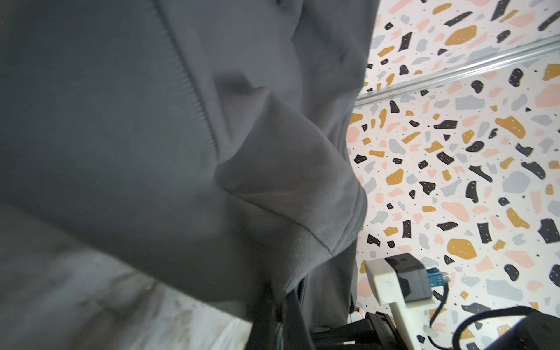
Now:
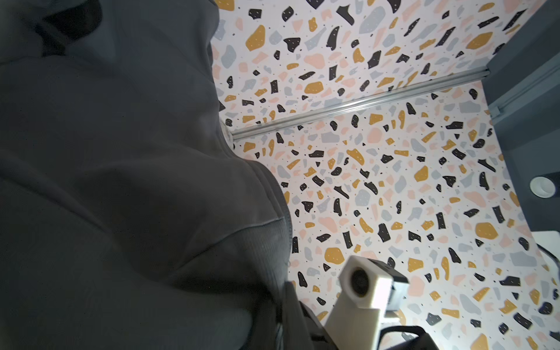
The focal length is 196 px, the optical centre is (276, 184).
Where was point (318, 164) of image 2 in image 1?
[446, 137]
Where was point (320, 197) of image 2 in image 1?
[447, 177]
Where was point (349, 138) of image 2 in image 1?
[503, 102]
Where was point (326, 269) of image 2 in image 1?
[448, 262]
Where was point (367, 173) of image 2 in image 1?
[528, 150]
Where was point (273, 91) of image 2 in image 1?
[402, 48]
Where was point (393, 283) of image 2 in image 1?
moved
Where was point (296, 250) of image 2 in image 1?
[408, 235]
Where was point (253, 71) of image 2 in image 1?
[386, 24]
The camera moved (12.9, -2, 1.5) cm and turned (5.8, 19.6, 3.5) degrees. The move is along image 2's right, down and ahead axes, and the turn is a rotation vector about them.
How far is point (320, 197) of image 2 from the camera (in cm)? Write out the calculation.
Same point in image 1: (447, 177)
Lens distortion: small
With the camera's turn undone = (447, 177) rotated by (-5.8, -19.6, -3.5) degrees = (353, 190)
Parallax in x = 353 - 320 = 33 px
Pixels from centre = 353 - 276 = 77 px
Depth = (focal length * move right - pixels from centre * move ahead) / parallax = (196 * 12.9 - 77 * 1.5) / 33 = (2528.4 - 115.5) / 33 = 2412.9 / 33 = 73.1 cm
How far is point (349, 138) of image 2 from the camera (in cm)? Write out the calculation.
Same point in image 1: (503, 102)
Lens distortion: small
With the camera's turn undone = (503, 102) rotated by (-5.8, -19.6, -3.5) degrees = (380, 133)
Parallax in x = 380 - 349 = 31 px
Pixels from centre = 380 - 276 = 104 px
Depth = (focal length * move right - pixels from centre * move ahead) / parallax = (196 * 12.9 - 104 * 1.5) / 31 = (2528.4 - 156) / 31 = 2372.4 / 31 = 76.5 cm
